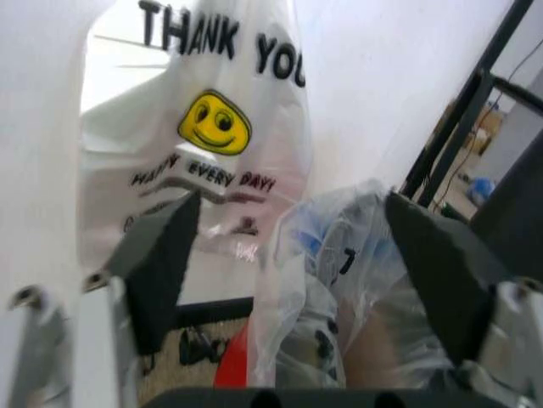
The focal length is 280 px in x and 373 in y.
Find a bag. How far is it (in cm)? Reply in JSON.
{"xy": [217, 127], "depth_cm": 37.0}
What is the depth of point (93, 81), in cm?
26.4
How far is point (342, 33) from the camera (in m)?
0.396
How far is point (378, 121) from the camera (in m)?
0.519
